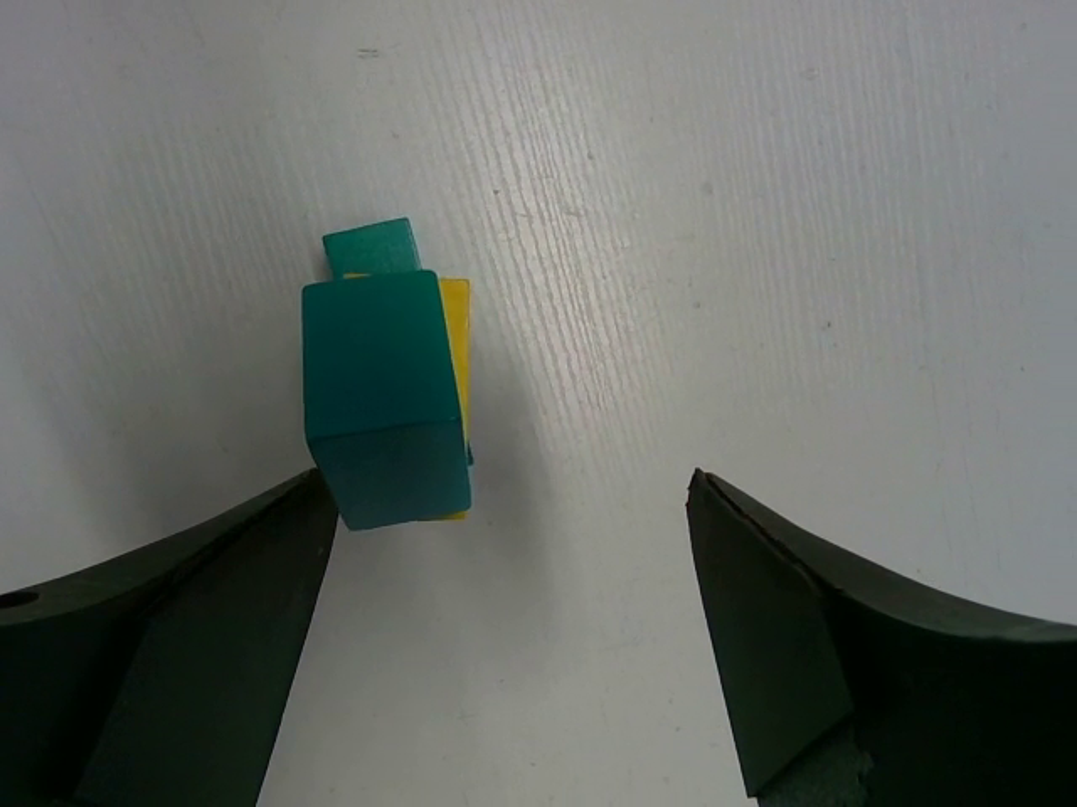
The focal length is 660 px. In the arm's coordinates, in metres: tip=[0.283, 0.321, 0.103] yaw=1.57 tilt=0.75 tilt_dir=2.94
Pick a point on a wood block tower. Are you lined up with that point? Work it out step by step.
Wood block tower: pixel (386, 395)
Where the gripper would land if lowered vertically: (476, 423)
Gap right in the picture: about -0.025 m
Gap up in the picture: about 0.026 m
Picture right, in the arm's axes = (cos(yaw), sin(yaw)) = (cos(1.57), sin(1.57)) = (0.001, 1.000)
Picture up, in the arm's axes = (-sin(yaw), cos(yaw)) = (-1.000, 0.001)
Move = gap right * picture right + gap up * picture up = -0.025 * (0.001, 1.000) + 0.026 * (-1.000, 0.001) = (-0.026, -0.025) m
Goal = tip + move = (0.283, 0.321) + (-0.026, -0.025) = (0.257, 0.296) m
Length of the move = sqrt((-0.026)^2 + (-0.025)^2) = 0.036 m
Lined up (within 0.02 m)? 0.036 >= 0.02, so no
